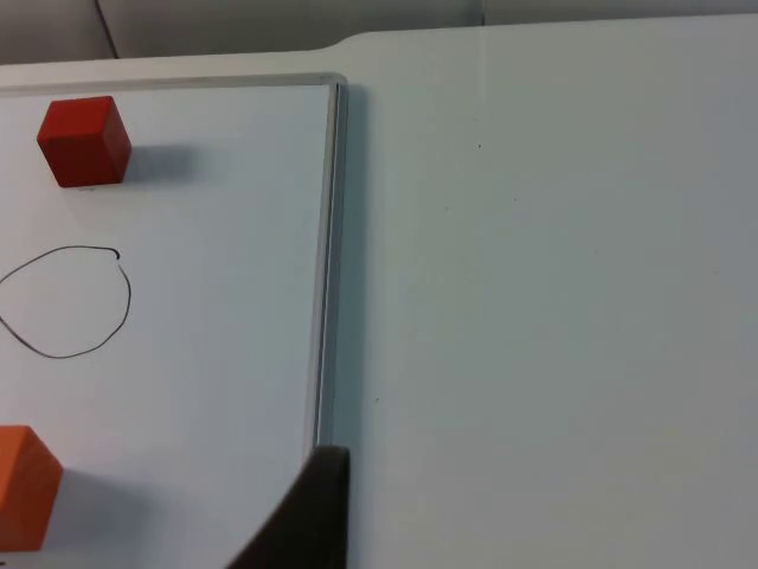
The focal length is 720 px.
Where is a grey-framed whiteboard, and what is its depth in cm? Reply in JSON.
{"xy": [180, 427], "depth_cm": 43.4}
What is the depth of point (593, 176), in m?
0.56
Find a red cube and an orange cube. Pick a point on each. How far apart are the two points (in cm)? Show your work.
Red cube: pixel (83, 136), depth ≈ 54.5 cm
Orange cube: pixel (30, 471), depth ≈ 37.9 cm
Gap across the image ≈ 21.6 cm
Depth gap = 54.5 - 37.9 = 16.6 cm
Total distance = √(gap across the image² + depth gap²) = √(21.6² + 16.6²) = 27.2 cm
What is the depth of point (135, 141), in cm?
61.9
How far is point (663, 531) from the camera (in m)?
0.38
